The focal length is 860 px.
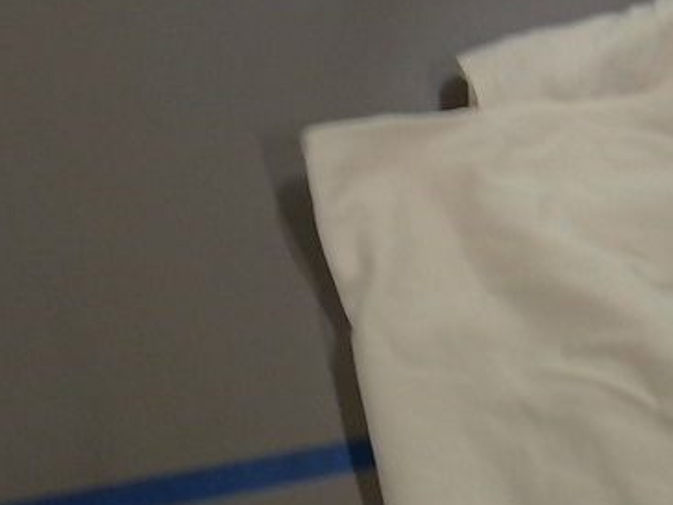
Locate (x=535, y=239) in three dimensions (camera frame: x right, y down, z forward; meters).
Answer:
(0.061, -0.004, 0.265)

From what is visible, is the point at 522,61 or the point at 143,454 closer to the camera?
the point at 143,454

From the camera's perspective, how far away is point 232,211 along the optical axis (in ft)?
0.839

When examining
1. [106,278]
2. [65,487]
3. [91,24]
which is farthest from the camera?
[91,24]

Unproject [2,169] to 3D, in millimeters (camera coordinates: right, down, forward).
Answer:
(-96, -24, 246)

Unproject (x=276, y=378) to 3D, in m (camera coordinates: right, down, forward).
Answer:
(-0.017, 0.035, 0.239)

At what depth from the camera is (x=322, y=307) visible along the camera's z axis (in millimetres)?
252

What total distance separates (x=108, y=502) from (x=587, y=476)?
133 mm

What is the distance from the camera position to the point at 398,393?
24.3 cm

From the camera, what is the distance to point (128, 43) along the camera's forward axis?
0.270 m

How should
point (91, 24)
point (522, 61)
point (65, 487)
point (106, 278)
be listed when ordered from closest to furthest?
point (65, 487), point (106, 278), point (91, 24), point (522, 61)

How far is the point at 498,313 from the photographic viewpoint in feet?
0.845

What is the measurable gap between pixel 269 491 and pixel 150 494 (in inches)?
1.22

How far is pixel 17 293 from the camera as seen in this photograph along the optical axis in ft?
0.767

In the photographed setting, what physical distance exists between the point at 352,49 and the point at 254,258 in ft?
0.272

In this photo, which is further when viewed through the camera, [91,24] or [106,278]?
[91,24]

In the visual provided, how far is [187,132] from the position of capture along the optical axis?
26.3 cm

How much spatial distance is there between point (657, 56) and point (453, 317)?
134mm

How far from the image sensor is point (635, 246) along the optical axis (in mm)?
276

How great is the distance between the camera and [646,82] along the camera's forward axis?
12.15 inches

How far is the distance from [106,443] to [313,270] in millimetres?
76

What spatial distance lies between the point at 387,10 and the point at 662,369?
5.81 inches

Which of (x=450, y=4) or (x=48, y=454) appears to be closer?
(x=48, y=454)
